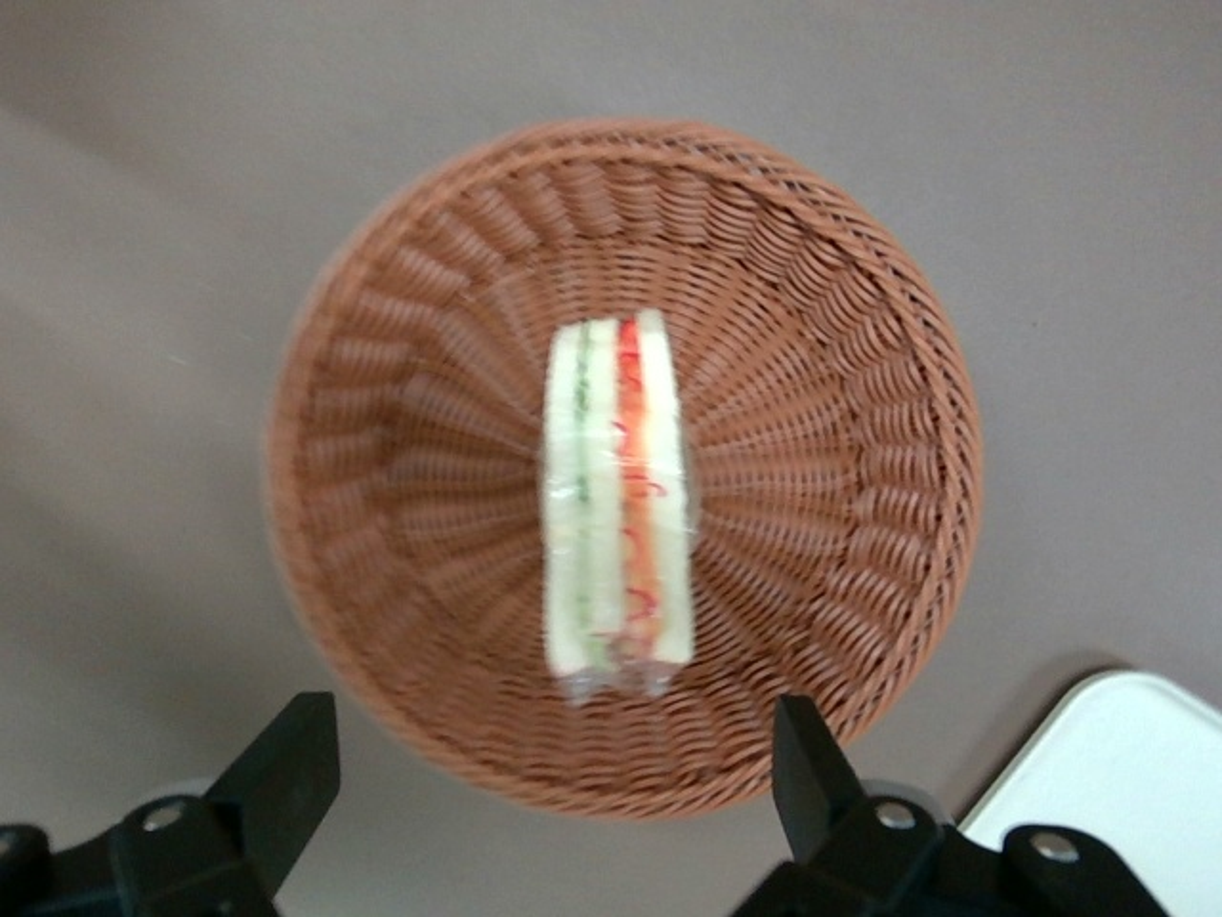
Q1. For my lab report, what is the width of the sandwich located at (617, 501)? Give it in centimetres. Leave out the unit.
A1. 5.1

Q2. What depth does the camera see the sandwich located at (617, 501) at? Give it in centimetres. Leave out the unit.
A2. 24.5

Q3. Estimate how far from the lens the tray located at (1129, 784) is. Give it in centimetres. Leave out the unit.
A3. 37.0

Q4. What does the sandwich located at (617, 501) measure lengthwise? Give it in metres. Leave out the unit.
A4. 0.138

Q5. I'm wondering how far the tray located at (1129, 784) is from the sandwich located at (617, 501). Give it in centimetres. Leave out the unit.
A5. 32.2

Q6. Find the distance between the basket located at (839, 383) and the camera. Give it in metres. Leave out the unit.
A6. 0.333

